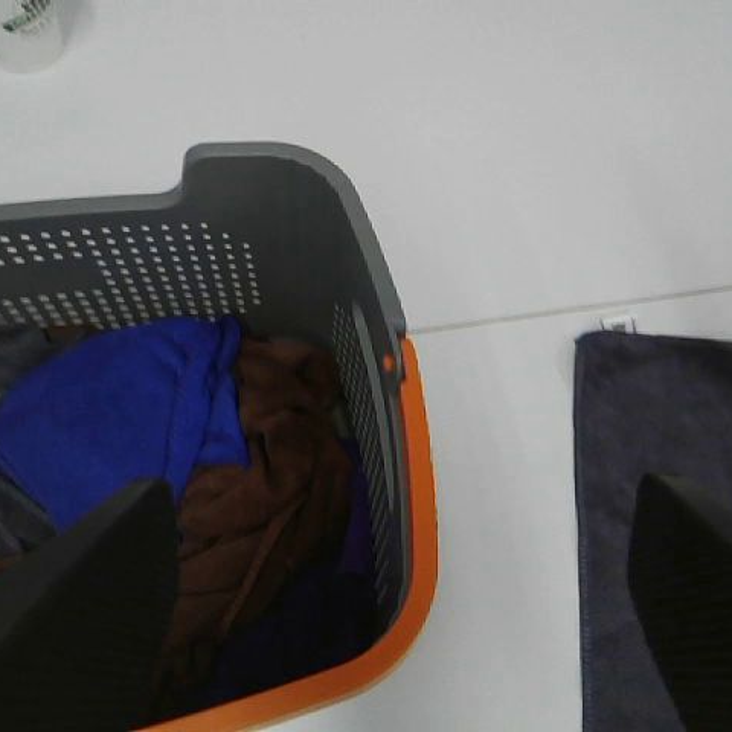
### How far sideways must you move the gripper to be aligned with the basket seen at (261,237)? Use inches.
Something like 3.0 inches to the left.

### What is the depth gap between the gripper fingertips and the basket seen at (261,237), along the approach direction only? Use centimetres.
That'd be 31.7 centimetres.

